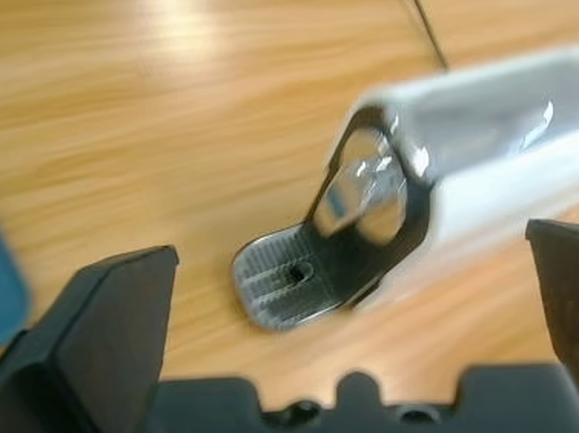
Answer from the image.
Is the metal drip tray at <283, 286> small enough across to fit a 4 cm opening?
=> No
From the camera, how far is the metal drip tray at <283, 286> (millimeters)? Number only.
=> 391
